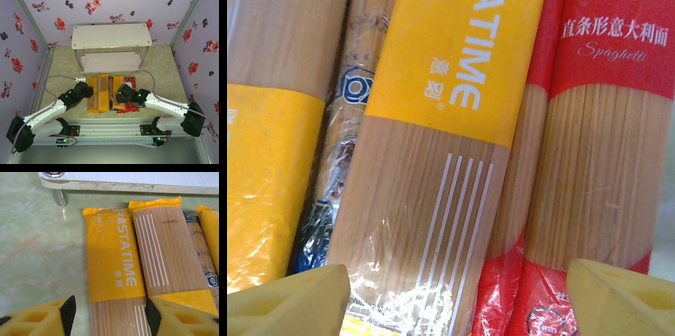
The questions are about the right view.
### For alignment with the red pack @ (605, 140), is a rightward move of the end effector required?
Yep

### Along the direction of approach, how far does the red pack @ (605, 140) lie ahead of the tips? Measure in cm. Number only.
7.9

